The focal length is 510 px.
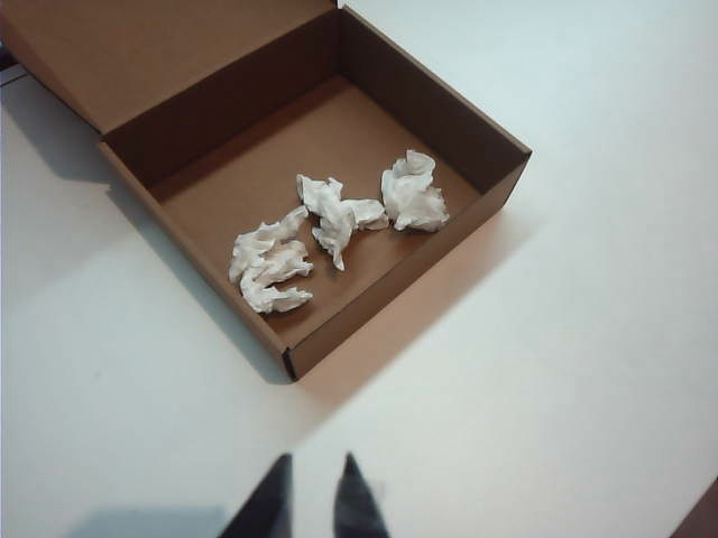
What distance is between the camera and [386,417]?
31.1 centimetres

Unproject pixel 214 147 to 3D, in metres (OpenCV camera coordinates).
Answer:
(-0.117, -0.093, 0.388)

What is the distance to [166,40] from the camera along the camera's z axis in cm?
35.4

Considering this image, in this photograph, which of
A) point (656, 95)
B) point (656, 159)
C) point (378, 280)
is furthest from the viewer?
point (656, 95)

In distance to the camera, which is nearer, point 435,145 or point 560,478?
point 560,478

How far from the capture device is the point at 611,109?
429mm

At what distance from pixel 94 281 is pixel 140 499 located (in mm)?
143

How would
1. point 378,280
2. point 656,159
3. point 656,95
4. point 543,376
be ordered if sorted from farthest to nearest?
point 656,95, point 656,159, point 543,376, point 378,280

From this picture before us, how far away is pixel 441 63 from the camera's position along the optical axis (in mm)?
442

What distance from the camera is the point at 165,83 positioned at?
337 millimetres

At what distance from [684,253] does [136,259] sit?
0.389m

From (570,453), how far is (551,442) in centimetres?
1.2

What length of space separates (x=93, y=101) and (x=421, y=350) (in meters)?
0.265

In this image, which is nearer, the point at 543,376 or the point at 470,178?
the point at 543,376

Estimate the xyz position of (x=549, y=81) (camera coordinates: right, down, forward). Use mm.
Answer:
(155, -162, 439)

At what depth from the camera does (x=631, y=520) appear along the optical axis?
0.964 feet

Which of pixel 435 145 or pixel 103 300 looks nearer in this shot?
pixel 103 300

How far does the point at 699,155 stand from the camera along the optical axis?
413mm

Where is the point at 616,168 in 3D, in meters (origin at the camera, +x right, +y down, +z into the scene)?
(0.195, -0.080, 0.403)

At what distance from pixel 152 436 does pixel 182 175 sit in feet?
0.605

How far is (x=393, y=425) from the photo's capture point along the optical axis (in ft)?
1.015

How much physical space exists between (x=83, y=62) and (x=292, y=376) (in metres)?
0.253

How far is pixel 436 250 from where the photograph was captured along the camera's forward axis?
0.331 metres

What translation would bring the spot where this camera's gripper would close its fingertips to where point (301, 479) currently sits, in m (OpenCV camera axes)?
(-0.029, 0.082, 0.199)

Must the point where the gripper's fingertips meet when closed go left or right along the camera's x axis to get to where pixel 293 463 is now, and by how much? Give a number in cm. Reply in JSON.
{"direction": "left", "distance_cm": 3.4}

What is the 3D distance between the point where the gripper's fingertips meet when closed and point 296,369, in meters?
0.206

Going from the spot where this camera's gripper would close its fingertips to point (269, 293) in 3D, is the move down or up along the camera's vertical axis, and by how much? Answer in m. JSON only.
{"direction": "up", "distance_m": 0.024}
